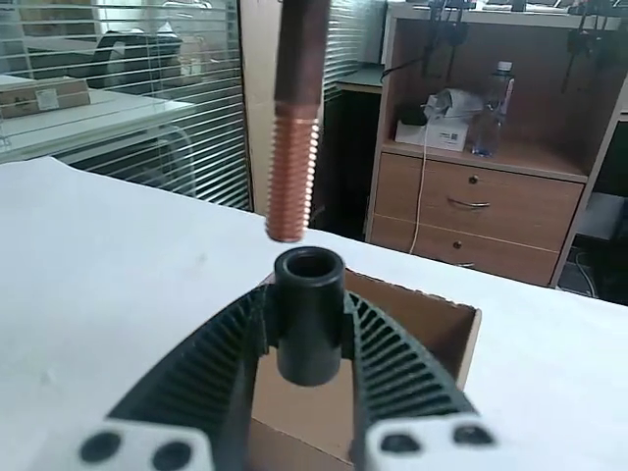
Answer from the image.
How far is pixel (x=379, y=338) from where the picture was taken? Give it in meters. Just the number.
0.11
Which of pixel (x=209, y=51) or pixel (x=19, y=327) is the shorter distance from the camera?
pixel (x=19, y=327)
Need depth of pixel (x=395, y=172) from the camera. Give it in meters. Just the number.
1.56
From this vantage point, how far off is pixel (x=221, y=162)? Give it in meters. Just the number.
1.46
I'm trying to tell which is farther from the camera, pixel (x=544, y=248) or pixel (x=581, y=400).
pixel (x=544, y=248)
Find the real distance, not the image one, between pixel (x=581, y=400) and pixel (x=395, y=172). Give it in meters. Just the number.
1.28
